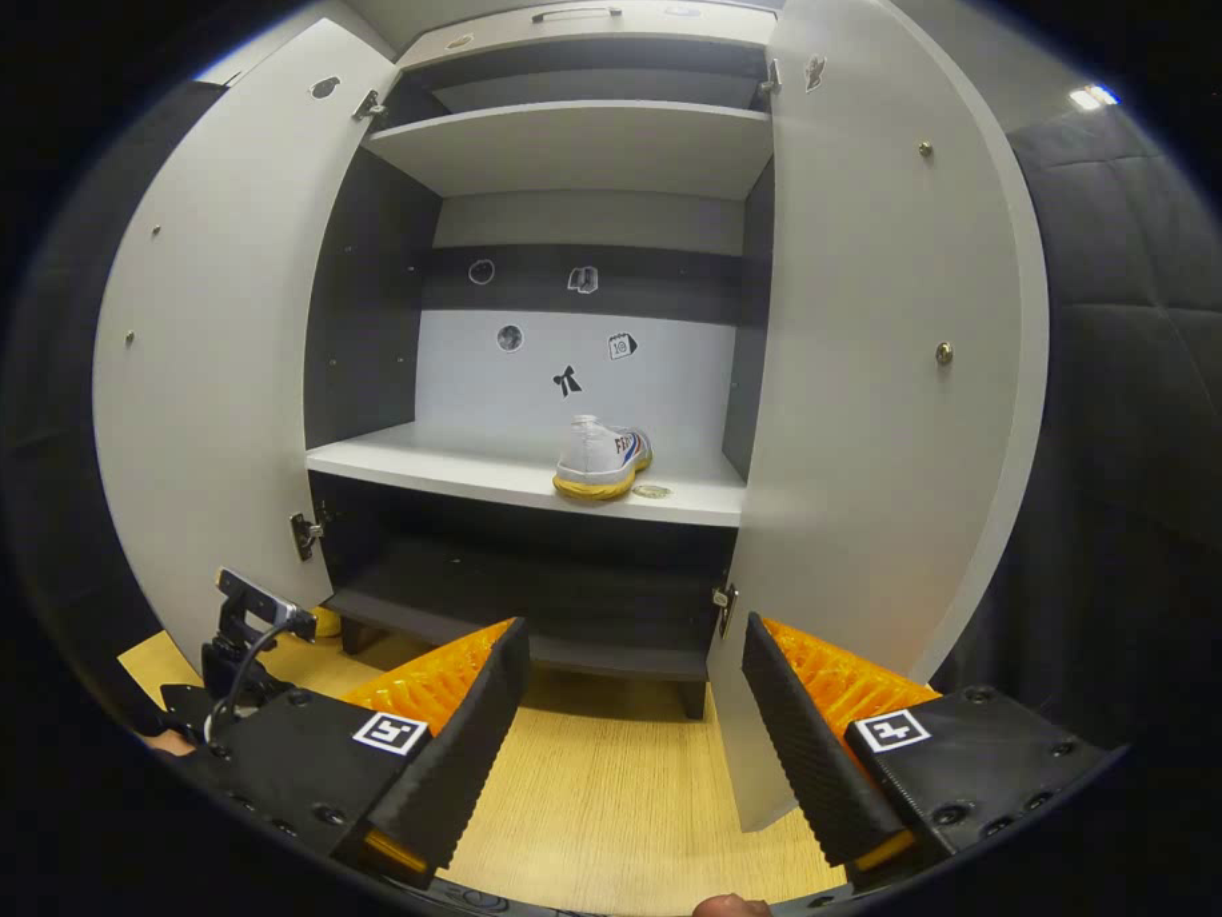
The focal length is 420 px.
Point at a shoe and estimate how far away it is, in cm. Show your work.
Location: (608, 454)
Endpoints: (564, 451), (637, 473)
Span in pixels = sqrt((637 - 564)^2 + (473 - 451)^2) = 76 px
True span: about 6.5 cm
Distance = focal length * true span / span in pixels = 420 * 6.5 / 76 = 35.9 cm
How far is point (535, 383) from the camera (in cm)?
60.0
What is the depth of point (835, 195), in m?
0.179
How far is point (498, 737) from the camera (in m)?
0.091
